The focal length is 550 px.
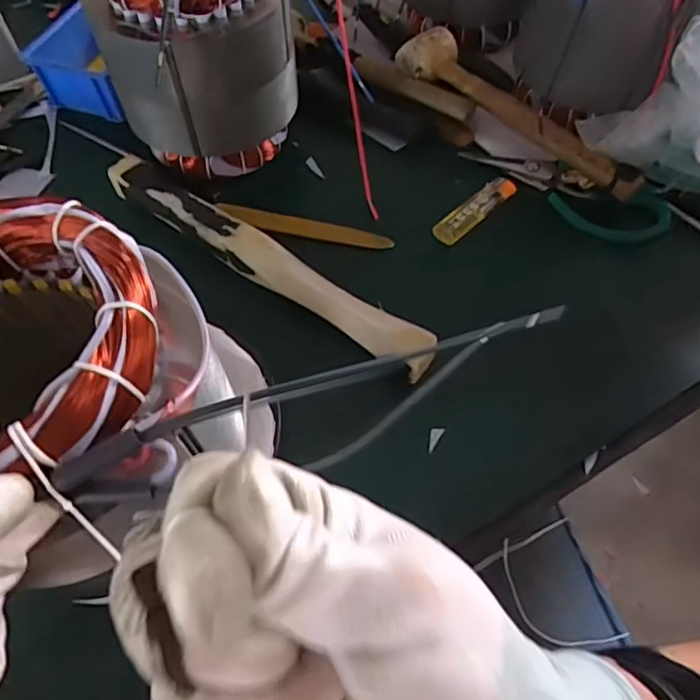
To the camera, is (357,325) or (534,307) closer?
(357,325)

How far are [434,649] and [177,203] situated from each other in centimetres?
42.1

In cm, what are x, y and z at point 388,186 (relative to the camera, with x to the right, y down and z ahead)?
(3.8, -16.2, 54.7)

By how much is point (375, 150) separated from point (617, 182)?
224mm

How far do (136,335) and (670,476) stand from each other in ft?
4.322

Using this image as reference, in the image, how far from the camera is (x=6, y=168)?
1.714 ft

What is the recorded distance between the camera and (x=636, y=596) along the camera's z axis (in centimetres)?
110.3

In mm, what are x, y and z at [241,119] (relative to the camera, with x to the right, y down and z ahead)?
(-94, -199, 477)

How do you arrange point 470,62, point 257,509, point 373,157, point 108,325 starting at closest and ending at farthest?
point 257,509, point 108,325, point 373,157, point 470,62

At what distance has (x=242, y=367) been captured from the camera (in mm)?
394

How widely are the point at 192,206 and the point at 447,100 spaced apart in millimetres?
265

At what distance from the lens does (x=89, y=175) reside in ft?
1.730

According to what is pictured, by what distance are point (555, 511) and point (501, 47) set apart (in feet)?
1.743

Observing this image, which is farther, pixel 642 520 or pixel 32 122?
pixel 642 520

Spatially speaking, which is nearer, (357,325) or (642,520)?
(357,325)

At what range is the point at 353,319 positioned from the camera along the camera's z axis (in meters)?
0.400

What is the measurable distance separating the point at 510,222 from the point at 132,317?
525 millimetres

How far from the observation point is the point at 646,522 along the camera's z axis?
3.864 feet

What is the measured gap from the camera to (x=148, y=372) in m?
0.215

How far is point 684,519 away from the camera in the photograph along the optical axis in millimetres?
1194

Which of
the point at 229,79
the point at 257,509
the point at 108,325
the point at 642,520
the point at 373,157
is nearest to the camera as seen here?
the point at 257,509

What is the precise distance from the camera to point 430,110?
0.539 meters

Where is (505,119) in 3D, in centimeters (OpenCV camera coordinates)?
(14.7, -21.7, 52.0)
